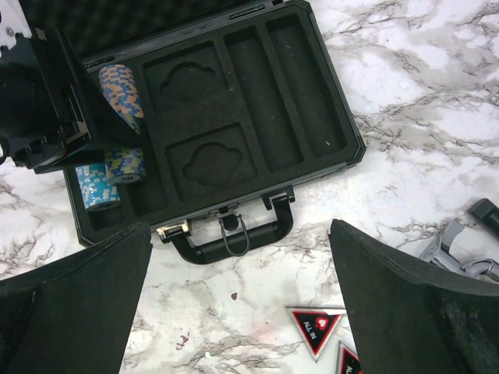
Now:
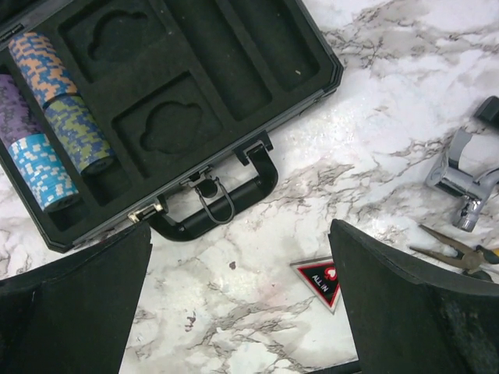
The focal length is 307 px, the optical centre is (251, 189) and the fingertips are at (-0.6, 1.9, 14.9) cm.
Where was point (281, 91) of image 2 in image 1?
[312, 156]
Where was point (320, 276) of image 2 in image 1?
[311, 324]
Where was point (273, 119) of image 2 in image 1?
[300, 177]
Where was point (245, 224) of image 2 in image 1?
[254, 261]
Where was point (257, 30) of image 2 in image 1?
[301, 103]
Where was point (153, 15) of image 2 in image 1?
[220, 73]
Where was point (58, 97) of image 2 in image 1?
[128, 119]
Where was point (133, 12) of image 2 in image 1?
[204, 66]
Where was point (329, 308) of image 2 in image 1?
[313, 356]
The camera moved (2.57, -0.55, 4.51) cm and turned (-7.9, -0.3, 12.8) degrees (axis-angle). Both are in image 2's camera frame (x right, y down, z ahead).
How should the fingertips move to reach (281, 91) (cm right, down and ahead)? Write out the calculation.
In image 1: (312, 156)
Lens distortion: small
Corrected for the turn = (312, 156) rotated by (7.9, 0.3, -12.8) degrees = (301, 99)
Disparity in x = 301 - 281 = 20 px
Pixels from centre = 301 - 251 = 50 px
Depth = (focal length × move right - pixels from centre × move ahead) / disparity = (307 × 2.57 - 50 × 4.51) / 20 = (788.99 - 225.5) / 20 = 563.49 / 20 = 28.2 cm
Right of the camera = (x - centre x) × depth / focal length = (281 - 251) × 28.2 / 307 = 2.8 cm
Down from the camera = (y - centre y) × depth / focal length = (91 - 189) × 28.2 / 307 = -9.0 cm
Offset = (right, down, depth) - fingertips = (2.8, -9.0, 28.2) - (-0.6, 1.9, 14.9) = (3.4, -10.9, 13.3) cm
Would closing now pinch that exact spot? no
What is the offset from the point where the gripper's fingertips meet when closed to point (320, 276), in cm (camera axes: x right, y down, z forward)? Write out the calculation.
In image 1: (311, 324)
Lens distortion: small
Corrected for the turn = (311, 324) rotated by (7.9, 0.3, -12.8) degrees = (332, 261)
Disparity in y = 261 - 276 = -15 px
Pixels from centre = 261 - 189 = 72 px
Depth = (focal length × move down - pixels from centre × move ahead) / disparity = (307 × (-0.55) - 72 × 4.51) / (-15) = (-168.85 - 324.72) / (-15) = -493.57 / (-15) = 32.9 cm
Right of the camera = (x - centre x) × depth / focal length = (320 - 251) × 32.9 / 307 = 7.4 cm
Down from the camera = (y - centre y) × depth / focal length = (276 - 189) × 32.9 / 307 = 9.3 cm
Offset = (right, down, depth) - fingertips = (7.4, 9.3, 32.9) - (-0.6, 1.9, 14.9) = (8.0, 7.4, 18.0) cm
Would closing now pinch that exact spot? no
